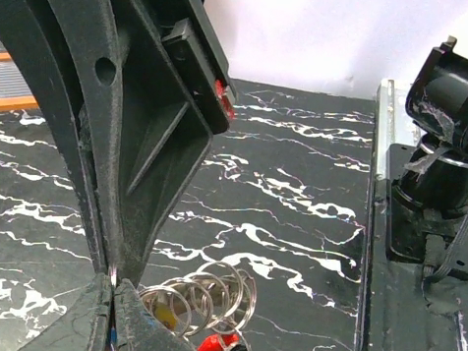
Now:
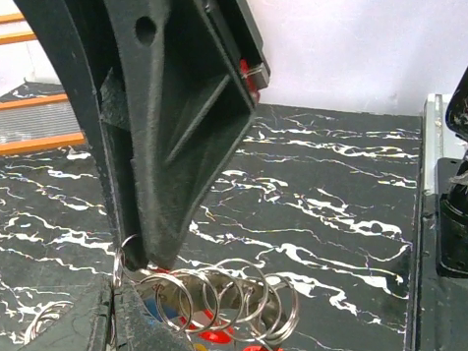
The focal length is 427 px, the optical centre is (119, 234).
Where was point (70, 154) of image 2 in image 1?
[23, 119]
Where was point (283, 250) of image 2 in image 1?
[243, 230]
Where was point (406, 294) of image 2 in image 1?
[358, 278]
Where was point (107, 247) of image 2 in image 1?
[63, 221]
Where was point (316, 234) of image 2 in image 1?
[275, 215]
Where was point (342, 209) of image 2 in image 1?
[300, 191]
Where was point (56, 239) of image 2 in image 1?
[8, 211]
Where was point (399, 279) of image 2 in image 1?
[352, 263]
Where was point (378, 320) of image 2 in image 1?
[332, 303]
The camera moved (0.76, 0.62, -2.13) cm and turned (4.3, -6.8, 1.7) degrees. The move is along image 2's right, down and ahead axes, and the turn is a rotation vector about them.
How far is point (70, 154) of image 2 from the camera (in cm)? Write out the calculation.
Same point in image 1: (23, 119)
Lens distortion: small
Corrected for the turn = (23, 119) rotated by (-4.3, 6.8, -1.7) degrees = (73, 157)
Shift in x = 73 − 70 = 3 px, too small to triangulate
Depth ≈ 60.9 cm
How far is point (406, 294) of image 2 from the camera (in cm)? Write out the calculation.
Same point in image 1: (358, 278)
Lens distortion: too large to triangulate
Depth ≈ 35.0 cm
